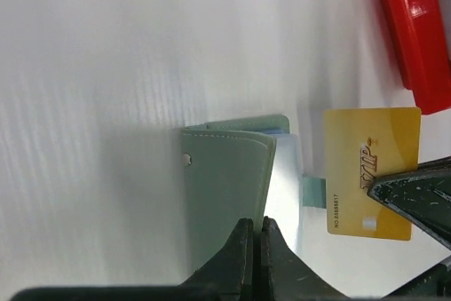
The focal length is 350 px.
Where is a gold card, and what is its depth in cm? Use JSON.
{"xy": [371, 142], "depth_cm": 20.3}
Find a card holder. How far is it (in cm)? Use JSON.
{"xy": [229, 154], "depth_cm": 16.0}
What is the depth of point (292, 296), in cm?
7.0
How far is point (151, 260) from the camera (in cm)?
18.1
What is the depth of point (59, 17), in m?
0.14
